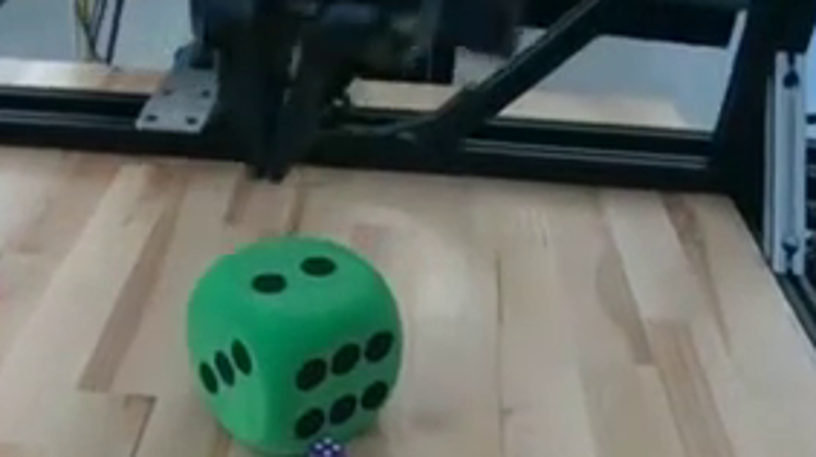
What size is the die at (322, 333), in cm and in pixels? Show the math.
True size ~ 9.8 cm
Opposite edges: (196, 374), (397, 310)
Apparent size = sqrt((397 - 196)**2 + (374 - 310)**2) = 211 px
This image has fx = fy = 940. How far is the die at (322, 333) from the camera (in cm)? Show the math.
Distance = focal length * true size / apparent size = 940 * 9.8 / 211 = 43.7 cm
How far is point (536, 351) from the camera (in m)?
0.527
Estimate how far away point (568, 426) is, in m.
0.476
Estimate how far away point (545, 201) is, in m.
0.678
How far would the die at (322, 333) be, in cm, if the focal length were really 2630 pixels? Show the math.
Distance = focal length * true size / apparent size = 2630 * 9.8 / 211 = 122.2 cm
